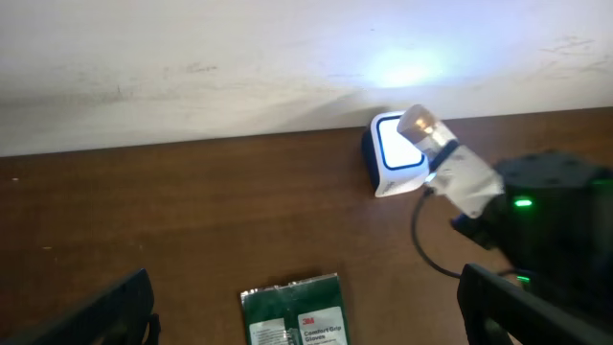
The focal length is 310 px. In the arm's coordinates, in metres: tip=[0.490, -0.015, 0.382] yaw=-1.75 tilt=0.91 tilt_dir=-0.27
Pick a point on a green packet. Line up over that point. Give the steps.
Green packet: pixel (294, 312)
Going straight down, the gripper lands at: (274, 313)
Gap right in the image ≈ 0.029 m
Gap up in the image ≈ 0.002 m
Image right, in the arm's axes = (cos(yaw), sin(yaw)) = (cos(-1.75), sin(-1.75)) = (-0.178, -0.984)
Image up, in the arm's axes = (-sin(yaw), cos(yaw)) = (0.984, -0.178)
Move = gap right * image right + gap up * image up = 0.029 * (-0.178, -0.984) + 0.002 * (0.984, -0.178) = (-0.003, -0.029) m
New position = tip + move = (0.490, -0.015) + (-0.003, -0.029) = (0.487, -0.044) m
Length of the move = sqrt((-0.003)^2 + (-0.029)^2) = 0.029 m
Already lined up (within 0.02 m)? 0.029 >= 0.02, so no
